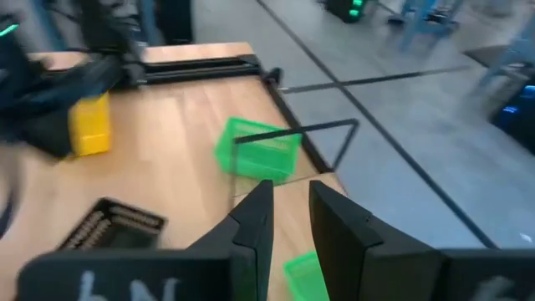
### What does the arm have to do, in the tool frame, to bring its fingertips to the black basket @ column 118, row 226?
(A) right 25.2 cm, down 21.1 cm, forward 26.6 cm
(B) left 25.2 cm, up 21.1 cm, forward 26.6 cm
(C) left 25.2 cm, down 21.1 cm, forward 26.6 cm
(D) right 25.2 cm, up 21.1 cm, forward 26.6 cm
C

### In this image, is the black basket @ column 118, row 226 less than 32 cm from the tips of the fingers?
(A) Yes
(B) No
B

